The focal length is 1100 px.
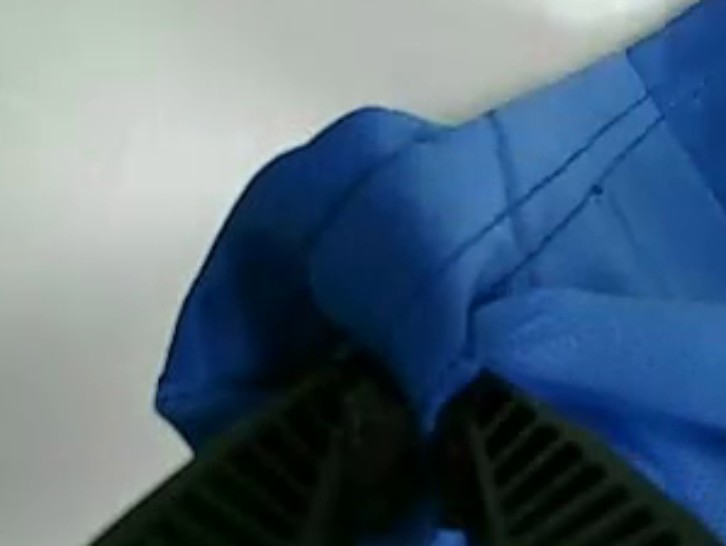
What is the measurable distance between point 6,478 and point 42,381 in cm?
2.8

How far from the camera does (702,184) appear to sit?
285 millimetres

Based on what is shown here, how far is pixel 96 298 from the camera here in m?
0.313

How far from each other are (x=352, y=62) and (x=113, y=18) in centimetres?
6.9

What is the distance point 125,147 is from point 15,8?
0.167 ft

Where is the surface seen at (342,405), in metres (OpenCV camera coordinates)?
(-0.002, 0.015, 0.125)

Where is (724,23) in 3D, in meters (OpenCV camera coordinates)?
(0.097, -0.067, 0.286)

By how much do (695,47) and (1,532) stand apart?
0.750 ft

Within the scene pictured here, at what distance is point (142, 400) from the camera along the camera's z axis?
0.310m

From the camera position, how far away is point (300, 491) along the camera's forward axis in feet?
0.360

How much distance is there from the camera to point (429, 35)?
1.004 feet

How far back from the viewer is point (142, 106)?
31.4 cm

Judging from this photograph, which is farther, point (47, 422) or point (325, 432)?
point (47, 422)

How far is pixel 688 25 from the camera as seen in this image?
0.946 ft

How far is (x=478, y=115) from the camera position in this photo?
303mm

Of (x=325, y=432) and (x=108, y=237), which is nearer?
(x=325, y=432)

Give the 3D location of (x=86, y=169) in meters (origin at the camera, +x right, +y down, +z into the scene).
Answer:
(-0.077, -0.029, 0.315)

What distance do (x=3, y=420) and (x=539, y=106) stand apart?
16.9cm

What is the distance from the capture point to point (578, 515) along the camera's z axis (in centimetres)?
10.1

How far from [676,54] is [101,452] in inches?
7.46

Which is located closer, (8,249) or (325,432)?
(325,432)
